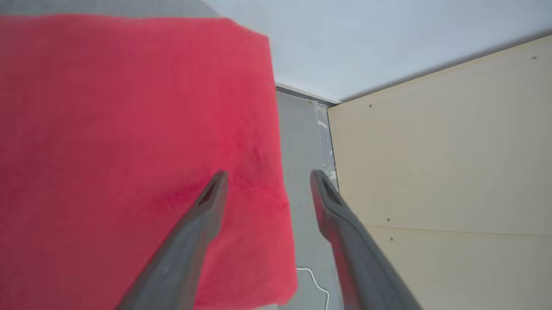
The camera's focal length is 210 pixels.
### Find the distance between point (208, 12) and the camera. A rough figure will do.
In camera coordinates, point (208, 12) has a depth of 269 millimetres.

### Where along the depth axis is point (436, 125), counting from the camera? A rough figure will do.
Point (436, 125) lies at roughly 629 millimetres from the camera.

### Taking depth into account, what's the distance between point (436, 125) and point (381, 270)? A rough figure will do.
As the crow flies, point (436, 125) to point (381, 270) is 745 millimetres.

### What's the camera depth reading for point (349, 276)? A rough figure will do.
The range from the camera to point (349, 276) is 66 millimetres.

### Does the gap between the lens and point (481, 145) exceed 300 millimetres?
Yes

